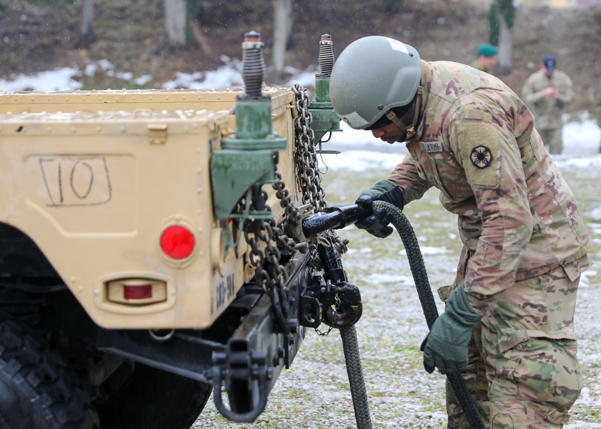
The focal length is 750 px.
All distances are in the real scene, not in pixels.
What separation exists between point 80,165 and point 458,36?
28.0m

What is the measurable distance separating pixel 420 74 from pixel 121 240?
4.90ft

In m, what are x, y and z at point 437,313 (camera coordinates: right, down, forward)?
(0.67, 0.48, 3.69)

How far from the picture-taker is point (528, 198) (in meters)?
3.21

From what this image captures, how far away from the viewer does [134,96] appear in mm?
3742

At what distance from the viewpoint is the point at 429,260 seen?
7570mm

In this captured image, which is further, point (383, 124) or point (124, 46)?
point (124, 46)

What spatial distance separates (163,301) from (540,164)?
1.77 m

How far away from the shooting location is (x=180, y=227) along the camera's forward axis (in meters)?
2.29

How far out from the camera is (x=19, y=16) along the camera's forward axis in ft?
99.5

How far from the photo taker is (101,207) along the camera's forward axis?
2305 mm

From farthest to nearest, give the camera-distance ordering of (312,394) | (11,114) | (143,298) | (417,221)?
(417,221) → (312,394) → (11,114) → (143,298)

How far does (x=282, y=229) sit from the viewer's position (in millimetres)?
3197

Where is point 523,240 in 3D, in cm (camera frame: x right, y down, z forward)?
(87, 10, 294)

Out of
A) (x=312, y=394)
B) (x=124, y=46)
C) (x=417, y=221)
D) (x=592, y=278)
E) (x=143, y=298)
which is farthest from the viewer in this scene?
(x=124, y=46)

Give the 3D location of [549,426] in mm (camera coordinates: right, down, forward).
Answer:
(1031, 881, 3125)

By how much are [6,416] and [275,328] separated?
0.98 meters

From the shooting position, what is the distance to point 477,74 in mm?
3195

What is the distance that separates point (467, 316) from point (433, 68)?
1068 mm

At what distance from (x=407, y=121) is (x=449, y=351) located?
0.98 m

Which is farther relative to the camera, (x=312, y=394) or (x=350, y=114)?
(x=312, y=394)

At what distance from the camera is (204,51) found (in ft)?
92.7

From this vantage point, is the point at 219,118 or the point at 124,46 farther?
the point at 124,46
